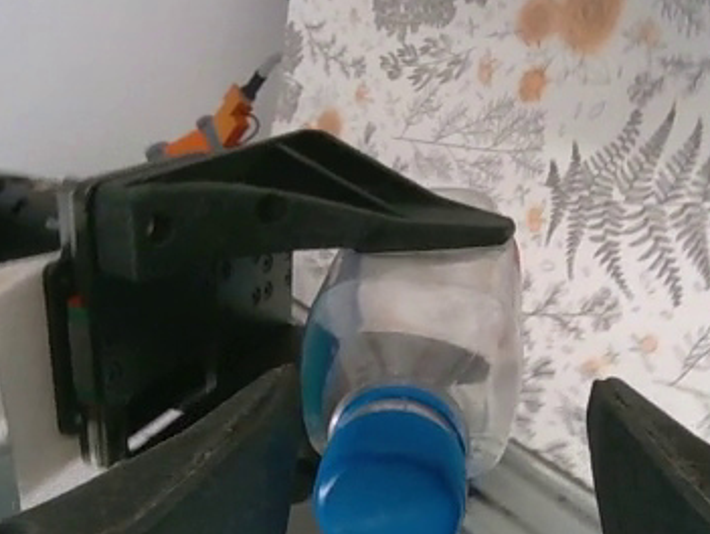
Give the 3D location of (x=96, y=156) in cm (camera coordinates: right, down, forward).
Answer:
(-23.0, -9.9, 75.0)

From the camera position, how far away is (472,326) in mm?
195

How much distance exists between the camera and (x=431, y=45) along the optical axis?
557mm

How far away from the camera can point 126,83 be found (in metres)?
0.749

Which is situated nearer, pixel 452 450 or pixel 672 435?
pixel 672 435

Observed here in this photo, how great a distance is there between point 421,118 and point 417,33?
62mm

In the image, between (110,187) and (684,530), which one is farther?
(110,187)

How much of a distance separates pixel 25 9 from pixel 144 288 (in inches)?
22.06

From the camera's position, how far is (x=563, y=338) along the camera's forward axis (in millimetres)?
447

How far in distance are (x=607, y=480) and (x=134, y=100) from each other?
69.9 cm

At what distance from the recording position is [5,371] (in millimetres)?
196

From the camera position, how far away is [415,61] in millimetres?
571

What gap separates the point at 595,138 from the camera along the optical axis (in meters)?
0.430

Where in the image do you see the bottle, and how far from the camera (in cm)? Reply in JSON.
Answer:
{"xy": [427, 322], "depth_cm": 19.3}

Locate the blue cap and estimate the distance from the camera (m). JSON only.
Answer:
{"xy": [387, 472], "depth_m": 0.149}

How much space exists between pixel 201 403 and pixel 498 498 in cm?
29.9

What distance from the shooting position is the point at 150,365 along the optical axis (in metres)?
0.228

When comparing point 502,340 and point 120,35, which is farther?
point 120,35

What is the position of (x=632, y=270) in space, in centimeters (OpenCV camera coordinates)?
(14.6, 0.1, 40.6)
